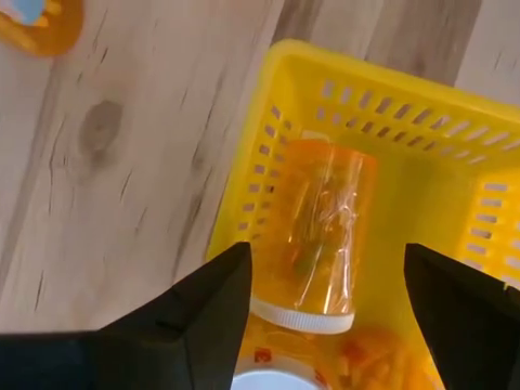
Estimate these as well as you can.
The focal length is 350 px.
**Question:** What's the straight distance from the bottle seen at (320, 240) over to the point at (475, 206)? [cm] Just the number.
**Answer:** 8.1

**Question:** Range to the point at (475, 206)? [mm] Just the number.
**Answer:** 151

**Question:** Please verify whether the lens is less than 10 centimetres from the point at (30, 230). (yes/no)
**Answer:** No

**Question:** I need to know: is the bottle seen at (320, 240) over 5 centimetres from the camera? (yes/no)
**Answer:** Yes

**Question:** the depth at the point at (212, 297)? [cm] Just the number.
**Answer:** 7.3

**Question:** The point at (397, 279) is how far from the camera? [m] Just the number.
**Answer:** 0.160

